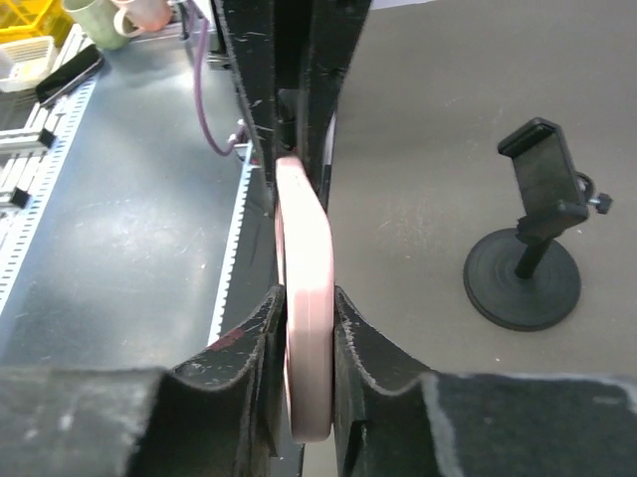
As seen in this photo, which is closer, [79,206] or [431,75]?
[431,75]

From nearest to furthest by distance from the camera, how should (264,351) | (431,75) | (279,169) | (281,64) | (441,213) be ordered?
(264,351)
(279,169)
(281,64)
(441,213)
(431,75)

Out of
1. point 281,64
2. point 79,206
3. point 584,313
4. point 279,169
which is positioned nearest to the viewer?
point 279,169

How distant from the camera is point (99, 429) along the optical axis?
0.031m

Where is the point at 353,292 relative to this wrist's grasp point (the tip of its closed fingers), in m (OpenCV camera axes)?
(0.045, 0.039, 0.304)

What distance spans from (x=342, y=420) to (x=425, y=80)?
0.582m

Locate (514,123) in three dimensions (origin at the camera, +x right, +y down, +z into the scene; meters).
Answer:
(0.249, -0.150, 0.492)

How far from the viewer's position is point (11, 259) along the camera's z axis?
1.935ft

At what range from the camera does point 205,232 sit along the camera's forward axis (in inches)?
20.87

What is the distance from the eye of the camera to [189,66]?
68.3cm

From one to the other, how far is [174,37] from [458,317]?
0.700m

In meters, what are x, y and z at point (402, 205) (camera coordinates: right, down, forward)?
(0.104, -0.045, 0.483)

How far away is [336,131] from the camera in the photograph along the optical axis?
0.553 m

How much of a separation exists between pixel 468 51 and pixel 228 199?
15.87 inches

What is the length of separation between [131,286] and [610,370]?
0.553m

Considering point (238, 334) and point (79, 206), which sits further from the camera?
point (79, 206)

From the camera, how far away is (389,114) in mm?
543

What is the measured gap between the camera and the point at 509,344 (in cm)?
39.4

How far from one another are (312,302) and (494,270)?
1.183 feet

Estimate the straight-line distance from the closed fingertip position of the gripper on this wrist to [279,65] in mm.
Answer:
121

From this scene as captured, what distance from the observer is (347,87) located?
0.581 metres

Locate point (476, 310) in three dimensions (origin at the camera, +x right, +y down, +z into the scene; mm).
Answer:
(168, 73, 414)

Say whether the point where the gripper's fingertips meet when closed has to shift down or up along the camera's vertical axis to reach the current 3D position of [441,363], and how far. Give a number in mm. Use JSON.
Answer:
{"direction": "down", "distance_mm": 106}

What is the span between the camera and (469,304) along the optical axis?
0.418 meters

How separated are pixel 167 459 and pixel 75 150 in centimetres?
76.9

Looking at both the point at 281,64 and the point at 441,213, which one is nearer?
the point at 281,64

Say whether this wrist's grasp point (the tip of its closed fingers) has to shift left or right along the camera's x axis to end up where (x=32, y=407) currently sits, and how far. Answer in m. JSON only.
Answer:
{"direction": "left", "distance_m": 0.020}
